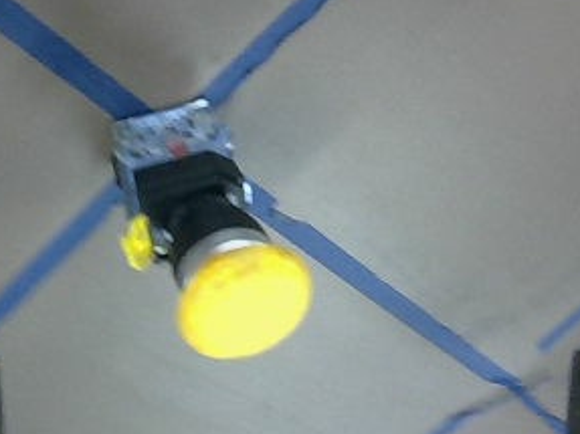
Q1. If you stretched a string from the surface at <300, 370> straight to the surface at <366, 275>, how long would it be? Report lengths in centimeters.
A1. About 4.8 centimeters.

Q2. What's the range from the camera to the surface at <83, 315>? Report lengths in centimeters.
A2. About 32.9 centimeters.

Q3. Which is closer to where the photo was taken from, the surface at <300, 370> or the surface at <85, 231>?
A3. The surface at <85, 231>.

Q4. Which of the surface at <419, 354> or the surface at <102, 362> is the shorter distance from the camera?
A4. The surface at <102, 362>.

